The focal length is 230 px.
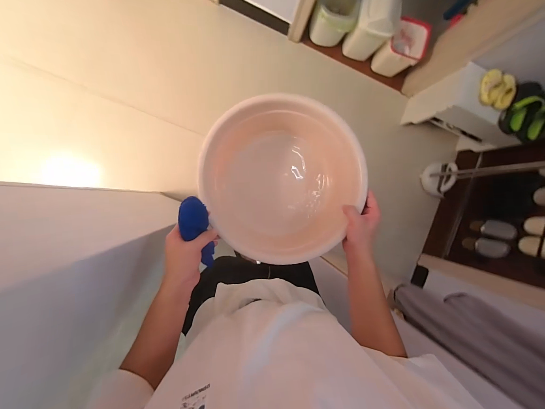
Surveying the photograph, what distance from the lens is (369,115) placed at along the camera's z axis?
1.88 metres

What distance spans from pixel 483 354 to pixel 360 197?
362 mm

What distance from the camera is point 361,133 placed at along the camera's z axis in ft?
6.77

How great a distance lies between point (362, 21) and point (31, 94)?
2.05 m

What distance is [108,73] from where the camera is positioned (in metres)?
1.80

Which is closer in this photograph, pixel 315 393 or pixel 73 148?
pixel 315 393

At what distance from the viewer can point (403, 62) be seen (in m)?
1.38

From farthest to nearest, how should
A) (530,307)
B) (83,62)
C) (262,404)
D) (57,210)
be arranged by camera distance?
(83,62)
(530,307)
(57,210)
(262,404)

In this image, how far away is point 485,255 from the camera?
1369 millimetres

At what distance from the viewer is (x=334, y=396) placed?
0.24m

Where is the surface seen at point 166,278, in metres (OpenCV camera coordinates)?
(-0.184, 0.128, 0.406)

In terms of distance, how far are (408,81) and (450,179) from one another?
70.7cm

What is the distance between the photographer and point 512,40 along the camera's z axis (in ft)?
3.51

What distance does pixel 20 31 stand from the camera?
1.49m

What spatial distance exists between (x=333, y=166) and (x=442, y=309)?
1.360 ft

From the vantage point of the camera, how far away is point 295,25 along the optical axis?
1.34 meters

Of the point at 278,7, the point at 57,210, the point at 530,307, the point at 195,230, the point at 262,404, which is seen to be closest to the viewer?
the point at 262,404

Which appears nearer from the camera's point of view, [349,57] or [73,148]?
[349,57]

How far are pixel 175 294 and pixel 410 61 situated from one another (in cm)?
168.3

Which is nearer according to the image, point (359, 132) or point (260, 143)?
point (260, 143)

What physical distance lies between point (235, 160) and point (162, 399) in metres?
0.47

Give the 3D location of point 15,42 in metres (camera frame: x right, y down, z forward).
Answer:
(-1.619, -1.026, 1.479)

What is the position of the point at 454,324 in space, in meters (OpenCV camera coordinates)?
(0.389, 0.256, 0.500)
